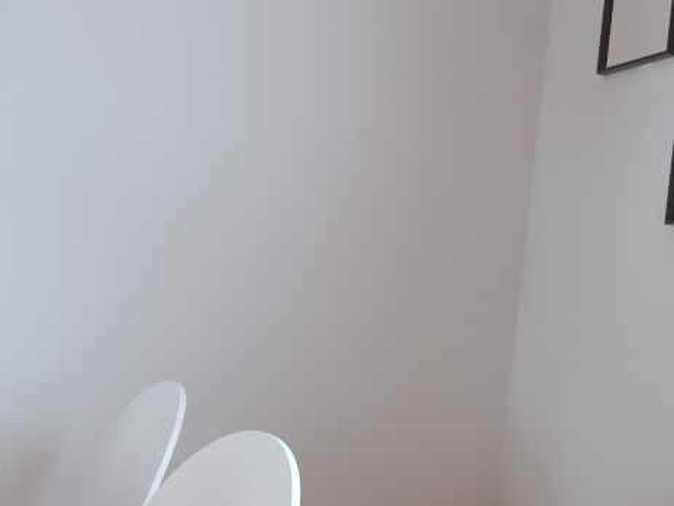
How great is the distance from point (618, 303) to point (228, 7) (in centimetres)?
87

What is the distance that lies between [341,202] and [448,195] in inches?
8.3

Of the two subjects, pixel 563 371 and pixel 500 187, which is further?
pixel 500 187

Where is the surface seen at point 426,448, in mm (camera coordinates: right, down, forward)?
(171, 372, 2425)

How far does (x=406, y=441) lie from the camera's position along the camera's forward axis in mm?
2415

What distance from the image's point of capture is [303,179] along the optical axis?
236 cm

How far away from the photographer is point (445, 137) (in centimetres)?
243

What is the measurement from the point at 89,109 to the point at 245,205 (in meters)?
0.32

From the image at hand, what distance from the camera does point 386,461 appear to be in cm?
240

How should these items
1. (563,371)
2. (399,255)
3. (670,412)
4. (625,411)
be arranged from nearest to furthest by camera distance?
1. (670,412)
2. (625,411)
3. (563,371)
4. (399,255)

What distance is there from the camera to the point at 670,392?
6.21 feet

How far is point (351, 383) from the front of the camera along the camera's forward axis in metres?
2.39

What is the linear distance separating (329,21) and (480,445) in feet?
2.79

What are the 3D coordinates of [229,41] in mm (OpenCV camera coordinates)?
(-192, -378, 2325)

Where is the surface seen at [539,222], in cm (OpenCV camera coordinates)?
(38, -6, 242)

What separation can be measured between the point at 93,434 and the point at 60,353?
6.1 inches

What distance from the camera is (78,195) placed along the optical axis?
226 cm

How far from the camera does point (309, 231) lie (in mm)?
2364

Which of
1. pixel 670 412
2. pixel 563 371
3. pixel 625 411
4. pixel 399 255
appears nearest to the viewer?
pixel 670 412

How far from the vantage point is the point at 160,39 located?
2.29 metres

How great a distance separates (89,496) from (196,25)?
84 cm

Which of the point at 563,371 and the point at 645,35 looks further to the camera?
the point at 563,371

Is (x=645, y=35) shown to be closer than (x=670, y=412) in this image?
No
